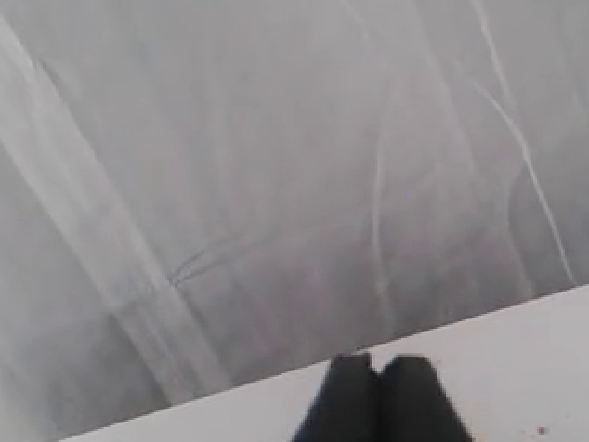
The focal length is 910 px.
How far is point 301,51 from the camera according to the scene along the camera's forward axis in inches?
26.59

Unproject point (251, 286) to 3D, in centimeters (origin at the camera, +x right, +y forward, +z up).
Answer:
(-3.6, 78.9, -5.6)

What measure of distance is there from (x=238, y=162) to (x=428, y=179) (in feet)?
0.50

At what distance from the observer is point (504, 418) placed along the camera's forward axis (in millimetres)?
588

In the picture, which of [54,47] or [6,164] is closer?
[54,47]

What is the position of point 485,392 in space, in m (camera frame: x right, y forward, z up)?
(0.129, 0.615, -0.116)

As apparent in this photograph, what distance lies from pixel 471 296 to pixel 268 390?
0.20 metres

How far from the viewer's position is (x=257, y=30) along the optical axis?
670 millimetres

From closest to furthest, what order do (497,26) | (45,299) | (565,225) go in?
(497,26)
(565,225)
(45,299)

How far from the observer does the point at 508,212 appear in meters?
0.73

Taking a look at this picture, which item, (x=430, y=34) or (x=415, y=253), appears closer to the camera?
(x=430, y=34)

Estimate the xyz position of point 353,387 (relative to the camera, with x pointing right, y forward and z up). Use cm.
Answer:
(0.7, 10.5, -1.9)

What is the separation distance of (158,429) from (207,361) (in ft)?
0.39

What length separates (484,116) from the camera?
69.3cm

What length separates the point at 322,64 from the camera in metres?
0.68

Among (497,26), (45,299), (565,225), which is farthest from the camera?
(45,299)

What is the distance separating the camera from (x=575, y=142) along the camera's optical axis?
27.51 inches

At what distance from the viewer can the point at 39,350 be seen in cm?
84.3

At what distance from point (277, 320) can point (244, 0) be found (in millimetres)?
286

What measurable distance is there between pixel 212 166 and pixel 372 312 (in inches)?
7.52

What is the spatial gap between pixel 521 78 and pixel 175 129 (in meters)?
0.27

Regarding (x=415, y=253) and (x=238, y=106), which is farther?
(x=415, y=253)

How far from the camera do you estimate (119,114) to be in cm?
71.6
